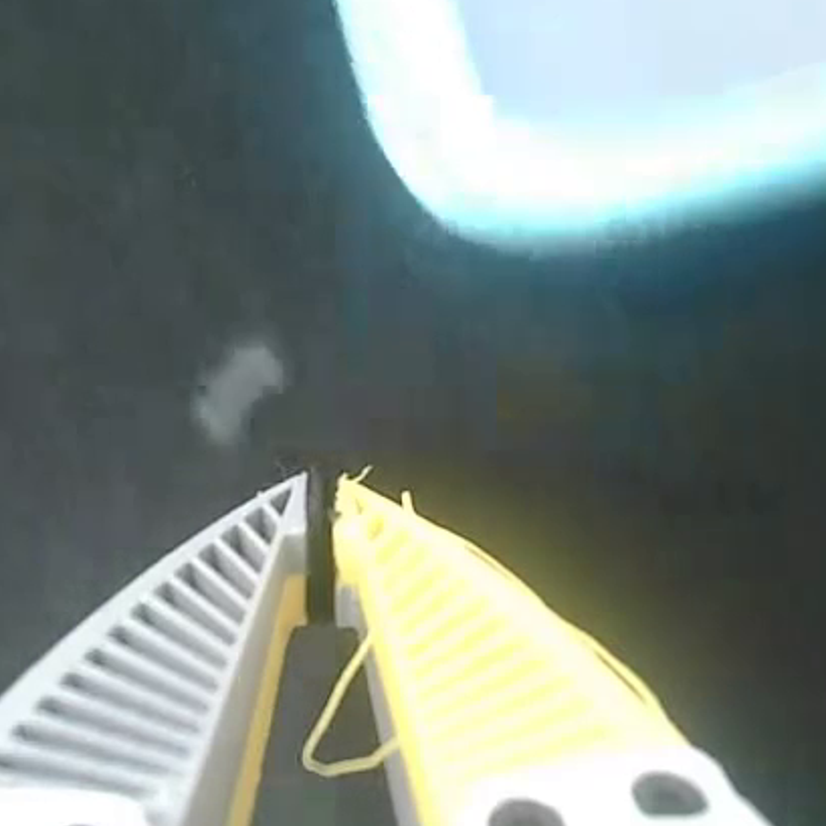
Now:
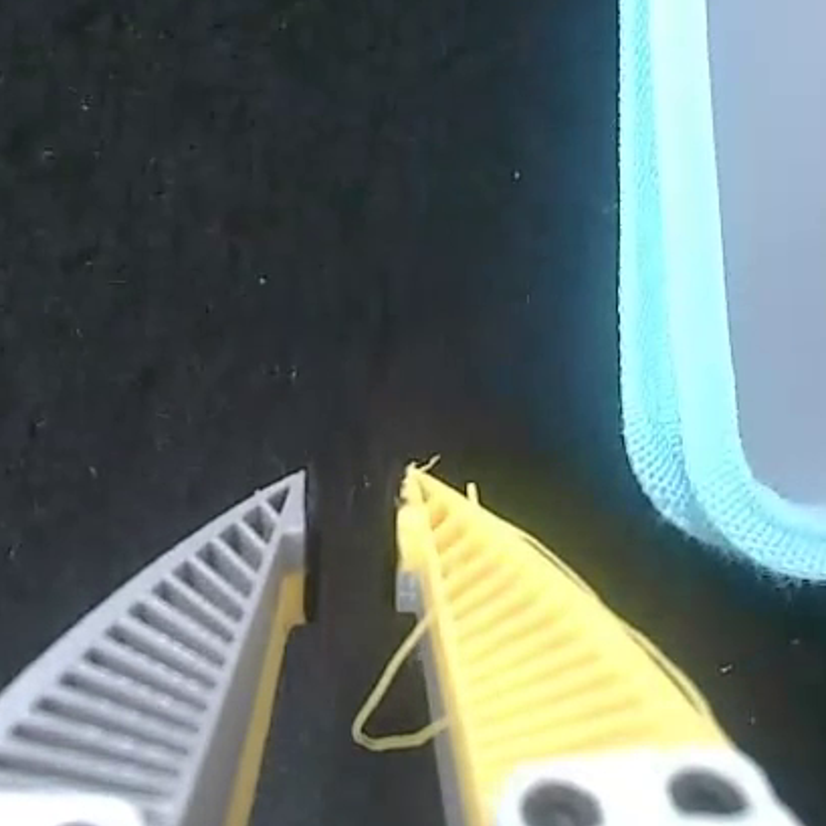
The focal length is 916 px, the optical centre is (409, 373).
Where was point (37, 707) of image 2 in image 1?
on the gripper
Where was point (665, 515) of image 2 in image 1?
[437, 218]
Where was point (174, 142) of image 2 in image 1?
out of view
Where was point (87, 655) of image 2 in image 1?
on the gripper
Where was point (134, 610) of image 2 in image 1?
on the gripper
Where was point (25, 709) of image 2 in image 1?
on the gripper
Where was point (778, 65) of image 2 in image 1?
out of view
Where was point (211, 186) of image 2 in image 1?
out of view
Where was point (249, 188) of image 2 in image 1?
out of view
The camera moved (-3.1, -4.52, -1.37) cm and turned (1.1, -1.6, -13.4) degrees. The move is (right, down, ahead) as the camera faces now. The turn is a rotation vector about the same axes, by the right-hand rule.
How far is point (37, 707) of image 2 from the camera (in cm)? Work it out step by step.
Same point in image 1: it moves with the camera, so can't triangulate
Depth ≈ 8.6 cm
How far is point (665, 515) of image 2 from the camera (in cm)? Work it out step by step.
Same point in image 1: (437, 218)
Lens distortion: small
Corrected for the turn = (437, 218) rotated by (-1.1, 1.6, 13.4) degrees = (495, 249)
Shift in y = 249 − 515 = -266 px
Pixels from centre = 249 − 373 = -124 px
Depth = (focal length × move down − pixels from centre × move ahead) / shift = (916 × (-4.52) − (-124) × (-1.37)) / (-266) = (-4140.32 − 169.88) / (-266) = -4310.2 / (-266) = 16.2 cm
